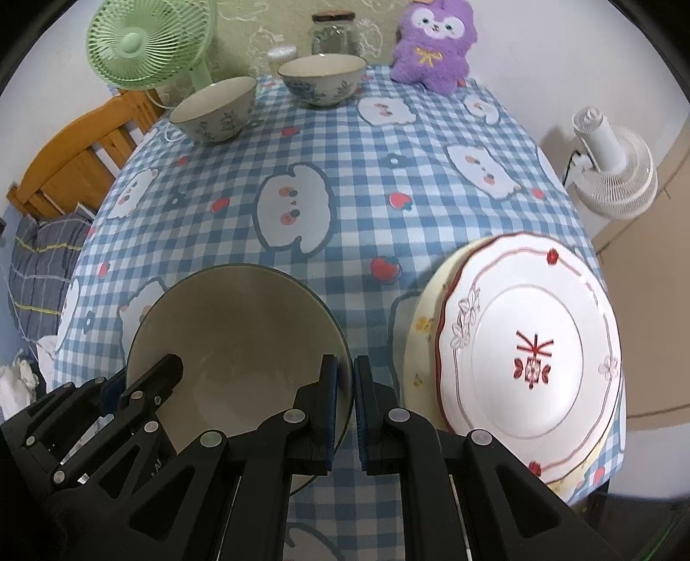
Measured from the camera, the farther of the point at [189, 413] and the point at [320, 217] is the point at [320, 217].
Measured from the camera, the point at [217, 194] is 26 cm away.
The range from the camera to the point at [461, 270] is 15 cm.
